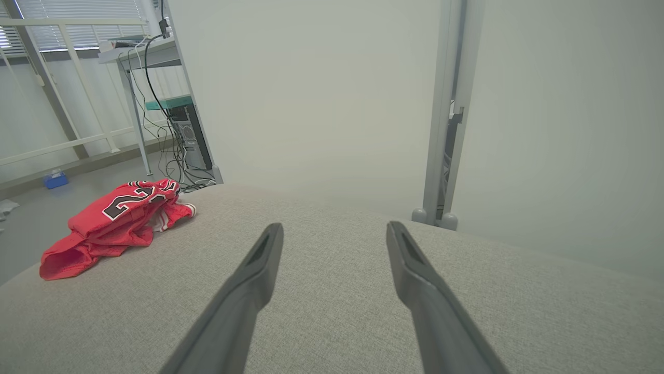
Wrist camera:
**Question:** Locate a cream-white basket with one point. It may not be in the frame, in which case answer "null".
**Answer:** null

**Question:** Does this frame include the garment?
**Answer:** yes

